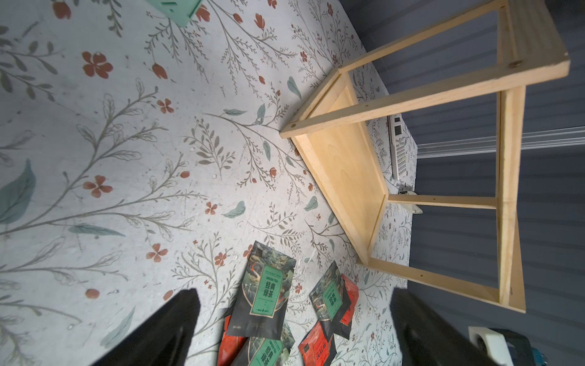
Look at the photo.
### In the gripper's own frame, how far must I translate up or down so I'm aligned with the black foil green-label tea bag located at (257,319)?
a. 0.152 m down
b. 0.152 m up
a. 0.152 m down

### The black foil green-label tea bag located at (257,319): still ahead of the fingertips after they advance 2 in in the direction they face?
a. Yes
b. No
a. Yes

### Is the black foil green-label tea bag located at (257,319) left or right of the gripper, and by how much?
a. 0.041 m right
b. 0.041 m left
b. 0.041 m left

